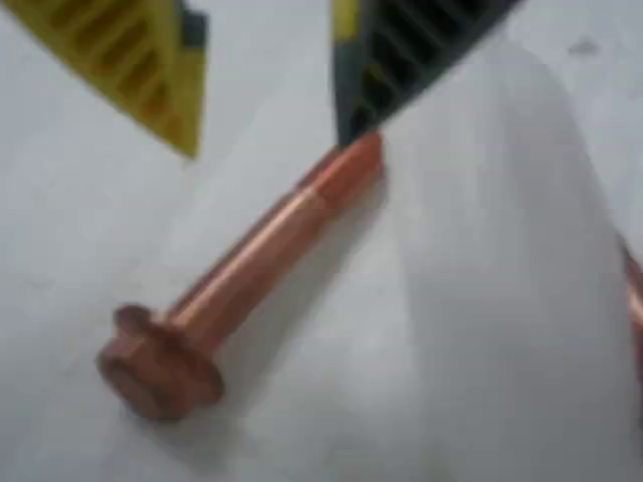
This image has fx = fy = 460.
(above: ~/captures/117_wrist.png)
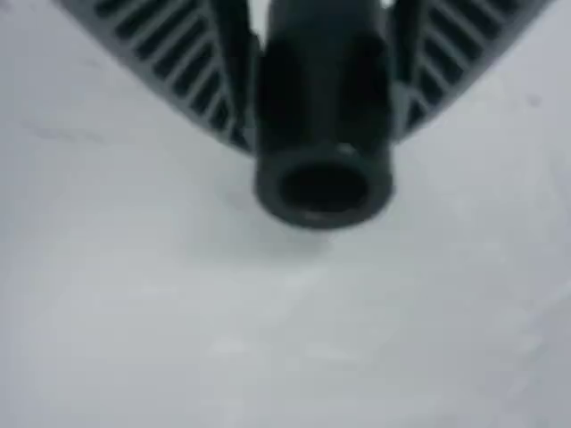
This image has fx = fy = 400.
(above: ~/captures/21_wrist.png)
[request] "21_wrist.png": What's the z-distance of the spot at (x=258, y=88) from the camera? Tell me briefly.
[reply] The depth of the spot at (x=258, y=88) is 9 cm.
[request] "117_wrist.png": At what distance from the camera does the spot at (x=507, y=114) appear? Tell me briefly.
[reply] The camera is separated from the spot at (x=507, y=114) by 14 cm.
